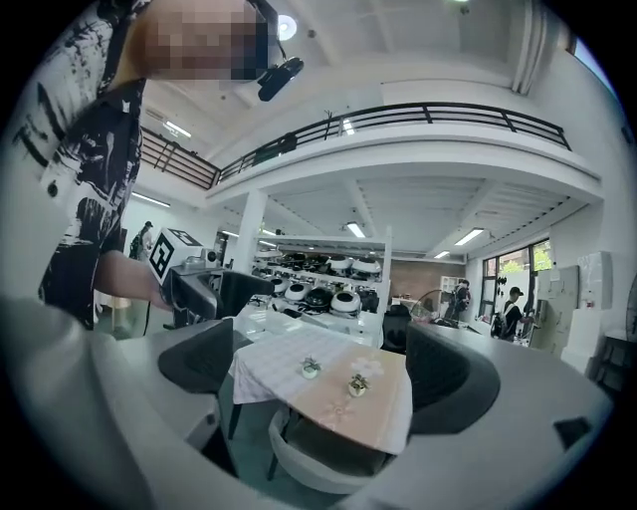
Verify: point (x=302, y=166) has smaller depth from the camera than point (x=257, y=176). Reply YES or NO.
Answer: YES.
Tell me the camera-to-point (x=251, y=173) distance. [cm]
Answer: Close to 243 cm.
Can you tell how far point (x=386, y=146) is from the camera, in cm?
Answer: Approximately 140 cm.
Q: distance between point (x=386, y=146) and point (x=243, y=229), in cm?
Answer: 240 cm
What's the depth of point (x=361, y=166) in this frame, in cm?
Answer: Looks like 152 cm.
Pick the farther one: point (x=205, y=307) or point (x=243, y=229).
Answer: Point (x=243, y=229) is more distant.
